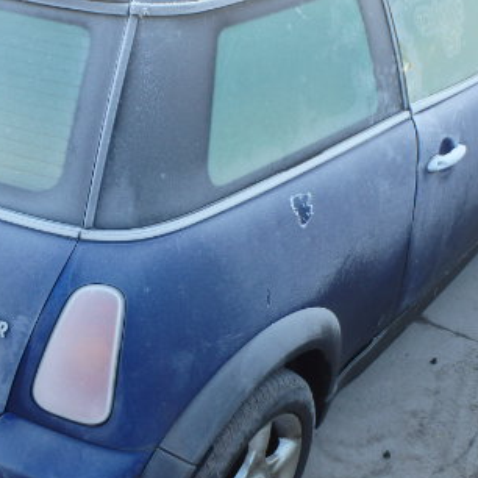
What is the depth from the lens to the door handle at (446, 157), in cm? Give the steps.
Edges: (426, 170), (466, 147)
Real span across the view ≈ 11.7 cm
Span in pixels = √((466 - 426)² + (170 - 147)²) = 46 px
Focal length ≈ 810 px
Depth = focal length × real span / span in pixels = 810 × 11.7 / 46 = 206.0 cm
